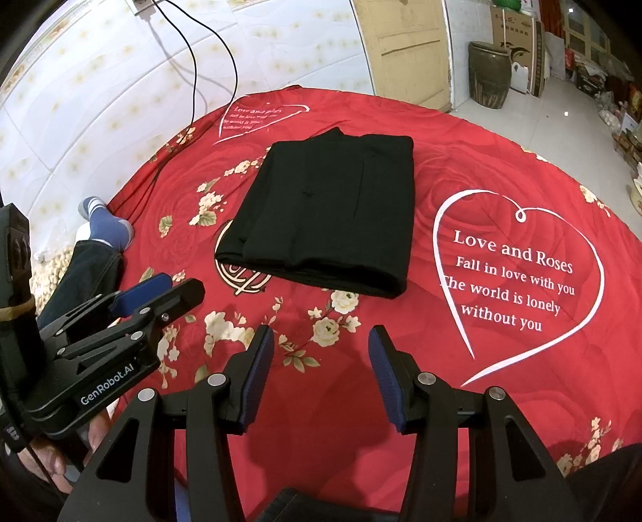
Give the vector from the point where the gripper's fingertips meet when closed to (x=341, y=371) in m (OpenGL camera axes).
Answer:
(0.017, -0.048, -0.062)

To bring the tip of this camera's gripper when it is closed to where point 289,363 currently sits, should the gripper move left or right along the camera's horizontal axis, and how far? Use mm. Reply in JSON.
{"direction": "left", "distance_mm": 27}

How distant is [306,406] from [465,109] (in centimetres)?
193.0

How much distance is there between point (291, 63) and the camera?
1.757 ft

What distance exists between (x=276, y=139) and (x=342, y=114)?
135 mm

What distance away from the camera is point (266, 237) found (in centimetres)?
24.0

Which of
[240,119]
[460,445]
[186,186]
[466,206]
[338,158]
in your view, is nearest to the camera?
[460,445]

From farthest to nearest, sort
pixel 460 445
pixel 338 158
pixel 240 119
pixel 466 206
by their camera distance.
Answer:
1. pixel 240 119
2. pixel 338 158
3. pixel 466 206
4. pixel 460 445

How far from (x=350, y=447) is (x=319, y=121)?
46.0 cm

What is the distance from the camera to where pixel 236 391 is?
0.235ft

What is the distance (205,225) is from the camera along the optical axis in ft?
1.079

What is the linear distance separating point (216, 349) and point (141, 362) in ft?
0.526

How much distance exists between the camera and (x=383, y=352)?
0.096m

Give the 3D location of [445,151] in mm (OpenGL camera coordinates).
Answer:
(172, 159, -273)

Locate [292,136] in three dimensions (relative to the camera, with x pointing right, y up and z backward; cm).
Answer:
(-4.6, 22.7, -37.7)

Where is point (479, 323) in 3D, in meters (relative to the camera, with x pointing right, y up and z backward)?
(0.136, -0.046, -0.172)

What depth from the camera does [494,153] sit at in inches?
10.34

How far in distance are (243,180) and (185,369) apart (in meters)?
0.281

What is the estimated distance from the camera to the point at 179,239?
1.101 feet

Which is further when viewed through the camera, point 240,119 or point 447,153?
point 240,119

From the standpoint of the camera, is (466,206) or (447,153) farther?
(447,153)

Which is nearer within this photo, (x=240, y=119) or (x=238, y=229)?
(x=238, y=229)

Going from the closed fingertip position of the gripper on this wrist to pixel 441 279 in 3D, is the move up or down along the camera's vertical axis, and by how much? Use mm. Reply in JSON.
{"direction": "up", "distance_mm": 27}

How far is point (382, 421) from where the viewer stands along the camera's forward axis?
6.37 inches

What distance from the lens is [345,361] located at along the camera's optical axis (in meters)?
0.195

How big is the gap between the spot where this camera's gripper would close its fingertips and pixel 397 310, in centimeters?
9.9

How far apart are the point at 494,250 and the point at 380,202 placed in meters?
0.123
